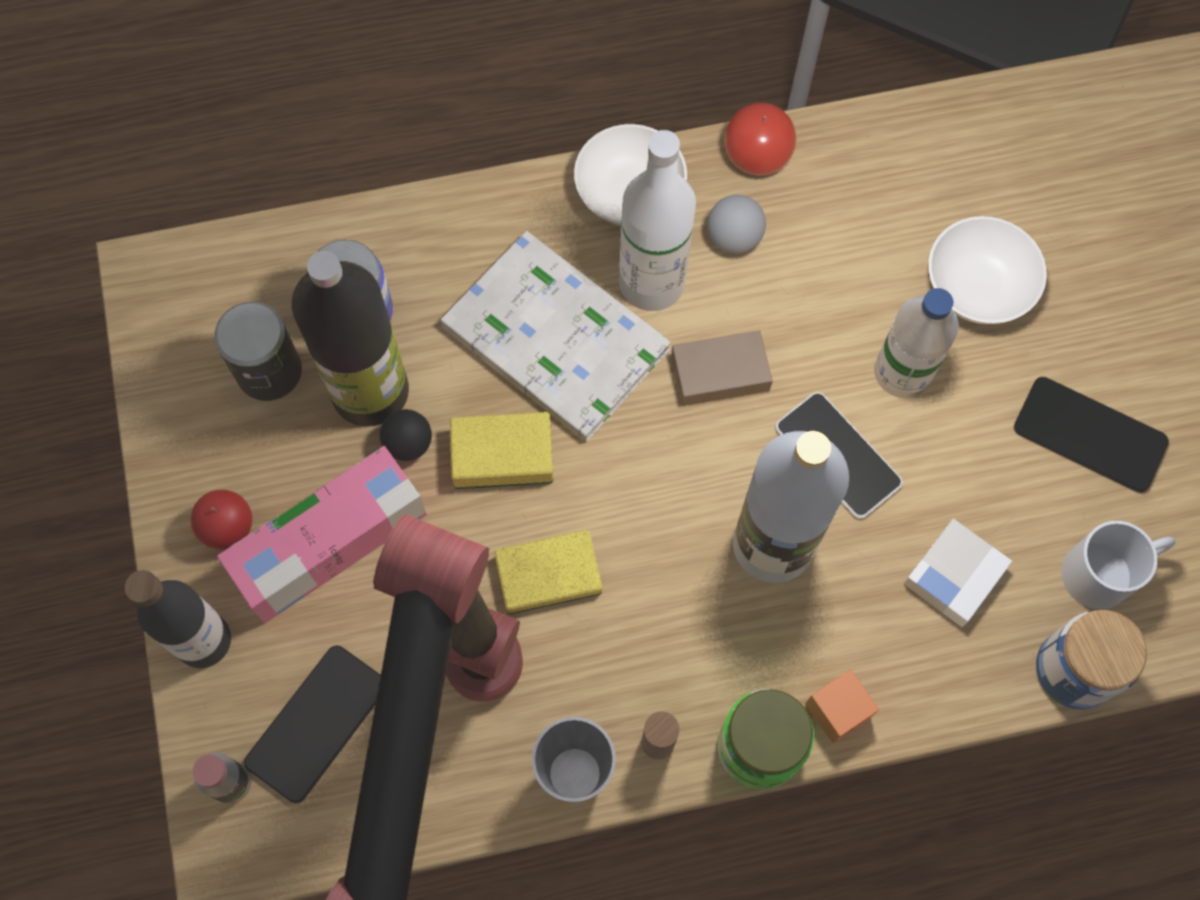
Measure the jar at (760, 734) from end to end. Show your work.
Physical size: about 8.6 cm
Endpoints: (732, 706), (796, 770)
Size in the image = sqrt((796 - 732)^2 + (770 - 706)^2) = 91 px
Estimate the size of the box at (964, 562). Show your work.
Physical size: about 9.0 cm
Endpoints: (933, 605), (982, 539)
Size in the image = sqrt((982 - 933)^2 + (605 - 539)^2) = 82 px
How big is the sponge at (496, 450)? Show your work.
Physical size: about 10.7 cm
Endpoints: (451, 453), (551, 447)
Size in the image = sqrt((551 - 451)^2 + (453 - 447)^2) = 100 px
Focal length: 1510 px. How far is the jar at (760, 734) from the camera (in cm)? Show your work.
Depth = focal length * physical size / size in the image = 1510 * 8.6 / 91 = 142.7 cm
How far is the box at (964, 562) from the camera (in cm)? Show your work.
Depth = focal length * physical size / size in the image = 1510 * 9.0 / 82 = 165.7 cm
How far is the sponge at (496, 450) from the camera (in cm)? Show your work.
Depth = focal length * physical size / size in the image = 1510 * 10.7 / 100 = 161.6 cm
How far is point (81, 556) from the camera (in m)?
2.367
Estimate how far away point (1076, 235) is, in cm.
175.8
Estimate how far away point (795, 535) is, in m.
1.446
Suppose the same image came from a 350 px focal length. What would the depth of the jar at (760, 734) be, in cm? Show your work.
Depth = focal length * physical size / size in the image = 350 * 8.6 / 91 = 33.1 cm
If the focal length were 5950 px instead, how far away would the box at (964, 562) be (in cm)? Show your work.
Depth = focal length * physical size / size in the image = 5950 * 9.0 / 82 = 653.0 cm
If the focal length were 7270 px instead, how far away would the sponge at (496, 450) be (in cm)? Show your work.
Depth = focal length * physical size / size in the image = 7270 * 10.7 / 100 = 777.9 cm
